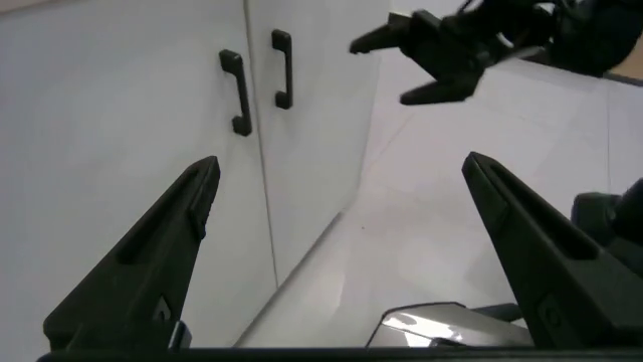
- closer to camera: the surface at (129,112) or the surface at (559,242)?
- the surface at (559,242)
- Please determine how far apart the surface at (575,109) and the surface at (352,217) are.
- 117.7 cm
- Does the surface at (304,124) appear closer to the camera than the surface at (575,109) in this picture?
- yes
- Need the farther of the surface at (392,125) and the surface at (352,217) from the camera.
- the surface at (392,125)
- Any idea how far the surface at (129,112) is from the surface at (392,125)?
- 117.0 cm
- Depth estimate for the surface at (510,103), please.
- 145.2 cm
